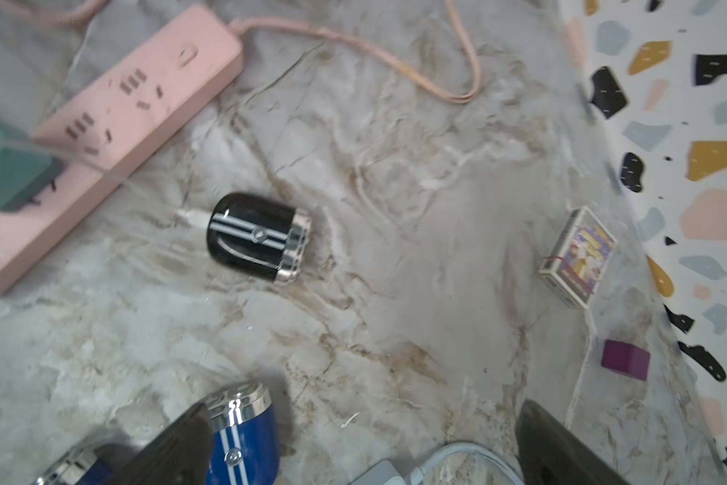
Input: Identify the black cylindrical electric shaver and give its position relative to the camera as x, y, z in cm, using the axes x right, y down, z forward.
Output: -7.7, -0.6, 22.2
Input: Measured from the gripper fingertips, where does the teal adapter sit? Use cm and the camera axes x right, y down, z forward, and give x, y, z.
Output: -18.9, -8.1, 6.6
